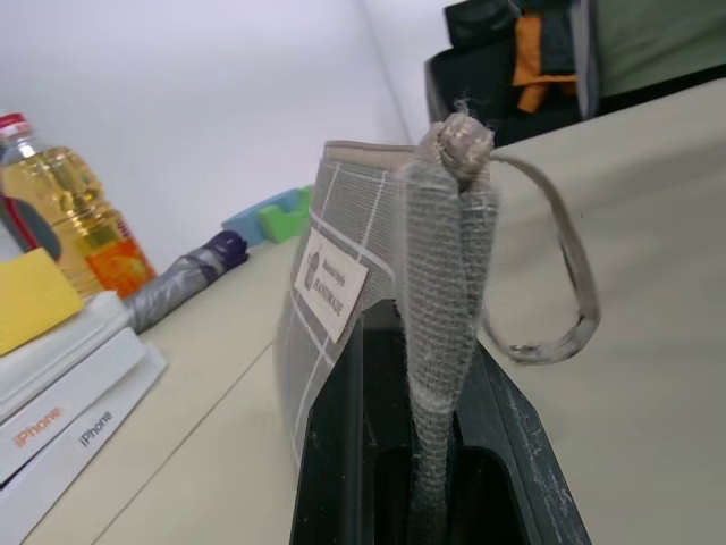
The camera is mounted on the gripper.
The camera is separated from the small white label near 331,284 by 6 inches.
From where the picture was taken, the point at 327,217 is about 7 inches away.
The distance separating the small white label near 331,284 and the point at 143,418 is roughly 9 inches.
Along the camera's viewing axis, the point at 143,418 is 12 inches out.
Comparing the point at 427,388 and the point at 81,422, the more distant object is the point at 81,422.
